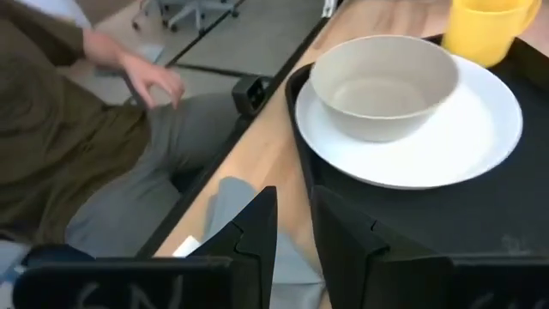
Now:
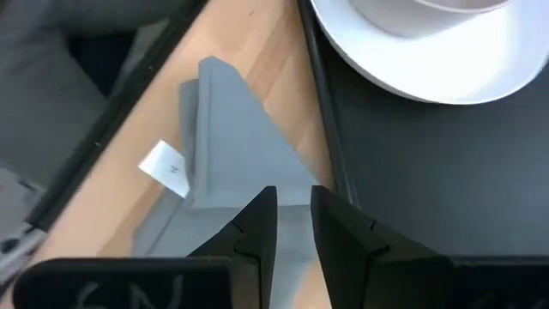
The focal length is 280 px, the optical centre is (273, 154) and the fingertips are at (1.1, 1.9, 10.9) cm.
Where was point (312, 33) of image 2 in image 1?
[302, 149]
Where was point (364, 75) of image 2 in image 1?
[347, 174]
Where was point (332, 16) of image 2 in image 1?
[321, 136]
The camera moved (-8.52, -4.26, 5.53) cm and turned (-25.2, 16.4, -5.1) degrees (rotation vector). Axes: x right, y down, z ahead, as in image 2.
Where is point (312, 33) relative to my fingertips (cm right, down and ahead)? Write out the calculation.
In image 1: (302, 149)
Lens distortion: small
With the camera's turn undone = (302, 149) rotated by (25.2, -16.4, 5.1) degrees = (225, 14)
Shift in x = 225 − 312 = -87 px
Pixels from centre = 225 − 273 = -48 px
Depth = (focal length × move right − pixels from centre × move ahead) / shift = (280 × (-8.52) − (-48) × 5.53) / (-87) = (-2385.6 − (-265.44)) / (-87) = -2120.16 / (-87) = 24.4 cm
Right of the camera ≈ 3.4 cm
Down from the camera ≈ -10.7 cm
From the fingertips = (right, down, depth) − fingertips = (3.4, -10.7, 24.4) − (1.1, 1.9, 10.9) = (2.3, -12.6, 13.5) cm
Between the fingers? no
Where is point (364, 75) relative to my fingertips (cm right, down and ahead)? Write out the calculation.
In image 1: (347, 174)
Lens distortion: small
With the camera's turn undone = (347, 174) rotated by (25.2, -16.4, 5.1) degrees = (270, 50)
Shift in x = 270 − 364 = -94 px
Pixels from centre = 270 − 273 = -3 px
Depth = (focal length × move right − pixels from centre × move ahead) / shift = (280 × (-8.52) − (-3) × 5.53) / (-94) = (-2385.6 − (-16.59)) / (-94) = -2369.01 / (-94) = 25.2 cm
Right of the camera = (x − centre x) × depth / focal length = (364 − 273) × 25.2 / 280 = 8.2 cm
Down from the camera = (y − centre y) × depth / focal length = (75 − 154) × 25.2 / 280 = -7.1 cm
From the fingertips = (right, down, depth) − fingertips = (8.2, -7.1, 25.2) − (1.1, 1.9, 10.9) = (7.1, -9.0, 14.3) cm
Between the fingers? no
